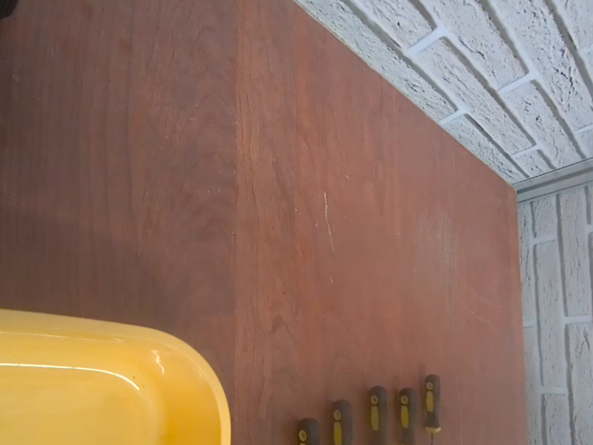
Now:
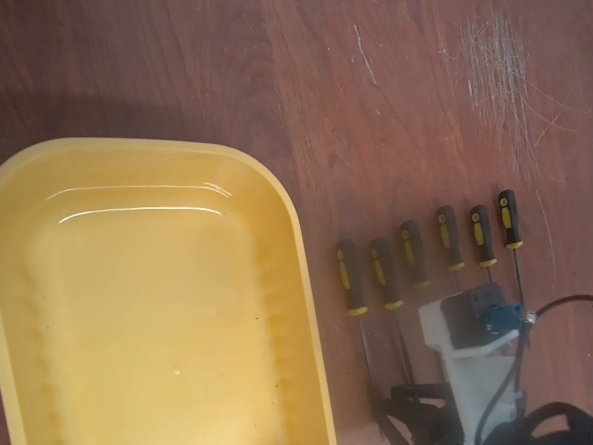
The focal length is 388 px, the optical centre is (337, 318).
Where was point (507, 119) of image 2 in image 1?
[440, 304]
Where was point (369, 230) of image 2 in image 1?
[299, 406]
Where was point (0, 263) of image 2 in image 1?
out of view
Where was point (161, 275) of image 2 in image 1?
out of view
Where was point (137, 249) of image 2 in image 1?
out of view
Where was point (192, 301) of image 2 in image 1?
out of view
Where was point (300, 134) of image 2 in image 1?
[248, 291]
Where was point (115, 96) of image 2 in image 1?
[24, 210]
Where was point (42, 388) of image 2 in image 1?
out of view
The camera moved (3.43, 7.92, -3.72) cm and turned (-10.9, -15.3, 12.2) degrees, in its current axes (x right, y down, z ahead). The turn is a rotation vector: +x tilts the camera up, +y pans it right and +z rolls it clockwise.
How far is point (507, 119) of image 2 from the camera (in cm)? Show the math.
Match in image 1: (440, 304)
Lens distortion: small, but non-square pixels can throw off triangulation
Estimated depth ≈ 47.1 cm
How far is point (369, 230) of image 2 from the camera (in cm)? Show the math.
Match in image 1: (299, 406)
Lens distortion: small, but non-square pixels can throw off triangulation
Estimated depth ≈ 36.2 cm
